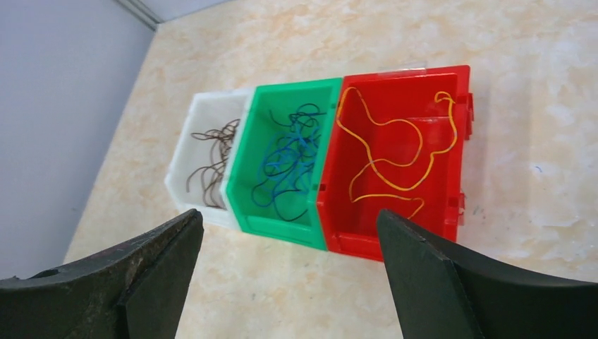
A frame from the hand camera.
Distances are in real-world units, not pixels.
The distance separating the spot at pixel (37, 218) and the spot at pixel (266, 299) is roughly 58.0 centimeters.
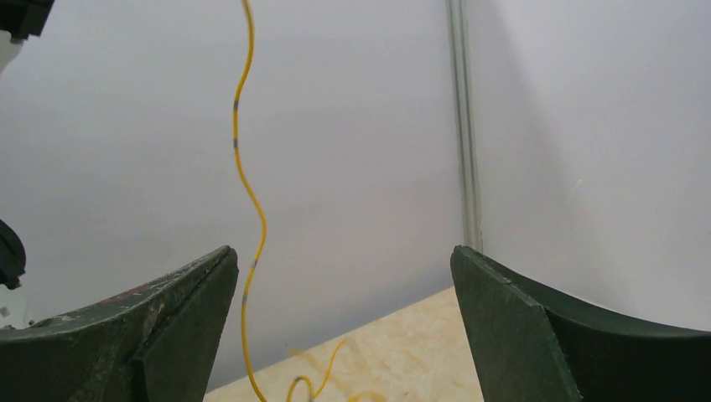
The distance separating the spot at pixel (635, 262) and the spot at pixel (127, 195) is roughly 86.1 centimeters.
